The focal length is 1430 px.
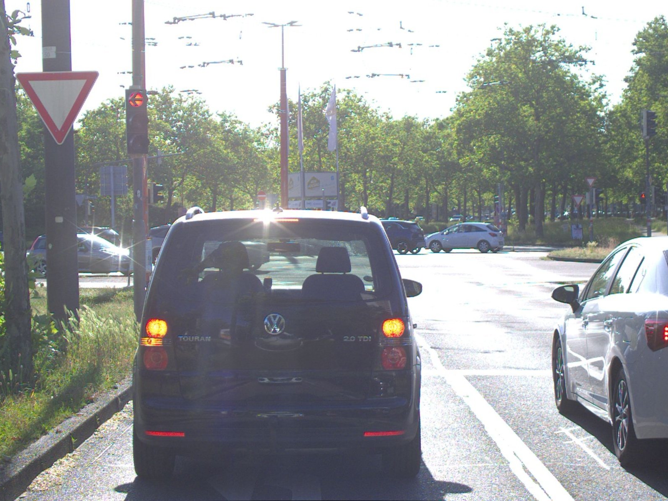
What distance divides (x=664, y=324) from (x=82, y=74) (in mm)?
7792

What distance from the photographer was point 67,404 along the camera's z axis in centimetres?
1102

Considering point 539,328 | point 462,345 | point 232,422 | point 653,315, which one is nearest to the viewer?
point 232,422

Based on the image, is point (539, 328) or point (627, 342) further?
point (539, 328)

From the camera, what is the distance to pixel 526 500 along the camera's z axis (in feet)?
26.4

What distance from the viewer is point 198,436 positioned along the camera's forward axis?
800 cm

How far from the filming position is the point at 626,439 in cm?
937

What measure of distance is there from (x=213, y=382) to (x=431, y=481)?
160 cm

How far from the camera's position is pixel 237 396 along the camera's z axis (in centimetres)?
800

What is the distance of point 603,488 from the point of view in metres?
8.49

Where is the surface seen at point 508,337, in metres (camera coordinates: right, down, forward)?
(2.46, 1.22, 20.16)

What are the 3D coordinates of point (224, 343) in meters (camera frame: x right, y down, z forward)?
(-0.61, 0.52, 8.00)

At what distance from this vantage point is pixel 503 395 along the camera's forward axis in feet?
42.9

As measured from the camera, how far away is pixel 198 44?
4056 cm

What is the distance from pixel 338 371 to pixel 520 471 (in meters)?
1.66

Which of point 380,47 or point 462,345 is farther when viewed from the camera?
point 380,47

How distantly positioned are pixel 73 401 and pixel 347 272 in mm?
3989

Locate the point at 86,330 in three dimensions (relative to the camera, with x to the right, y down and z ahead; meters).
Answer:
(-2.43, 0.78, 14.02)

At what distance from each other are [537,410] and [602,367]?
197cm

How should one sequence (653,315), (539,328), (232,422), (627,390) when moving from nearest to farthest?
(232,422) → (653,315) → (627,390) → (539,328)

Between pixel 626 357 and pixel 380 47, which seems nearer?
pixel 626 357

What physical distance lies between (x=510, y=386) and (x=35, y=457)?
628cm

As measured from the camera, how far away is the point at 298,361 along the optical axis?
8015 millimetres
